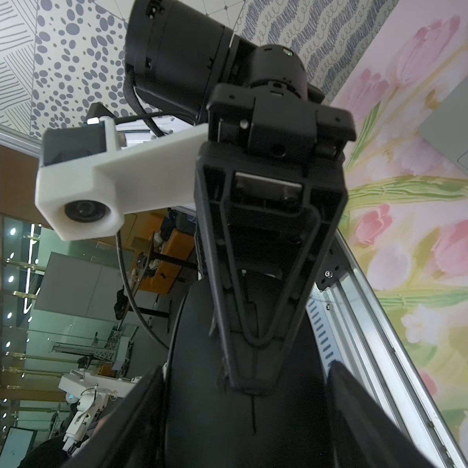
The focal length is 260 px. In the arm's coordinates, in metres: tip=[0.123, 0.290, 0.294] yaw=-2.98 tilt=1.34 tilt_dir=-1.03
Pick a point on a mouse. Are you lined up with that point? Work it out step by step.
Mouse: at (238, 429)
Spot straight below the gripper: (245, 378)
Error right in the picture ≈ 0.004 m
Error up in the picture ≈ -0.015 m
Picture right, in the arm's axes = (cos(yaw), sin(yaw)) = (cos(-2.98), sin(-2.98)) = (-0.987, -0.161)
Picture up, in the arm's axes = (-sin(yaw), cos(yaw)) = (0.161, -0.987)
Move = error right × picture right + error up × picture up = 0.004 × (-0.987, -0.161) + (-0.015) × (0.161, -0.987) = (-0.006, 0.014) m
Target = tip + move = (0.123, 0.290) + (-0.006, 0.014) = (0.117, 0.304) m
Length of the move = √((-0.006)² + 0.014²) = 0.015 m
Lined up (within 0.02 m)? 0.015 < 0.02, so yes
